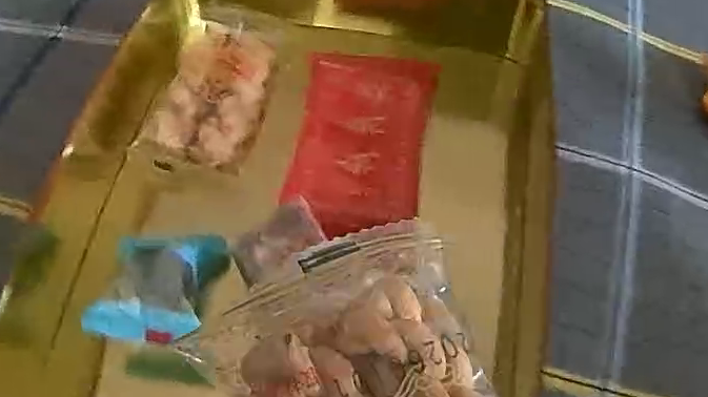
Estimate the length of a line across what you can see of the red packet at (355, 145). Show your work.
True size ≈ 5.1 cm
Opposite edges: (298, 136), (422, 156)
Size in pixels = √((422 - 298)² + (156 - 136)²) = 126 px
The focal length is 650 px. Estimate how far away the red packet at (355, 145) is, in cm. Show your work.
Depth = focal length · true size / size in pixels = 650 · 5.1 / 126 = 26.3 cm
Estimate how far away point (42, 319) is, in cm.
20.9
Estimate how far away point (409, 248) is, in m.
0.135
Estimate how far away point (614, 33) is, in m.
0.333
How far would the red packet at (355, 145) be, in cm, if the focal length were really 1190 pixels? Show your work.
Depth = focal length · true size / size in pixels = 1190 · 5.1 / 126 = 48.2 cm
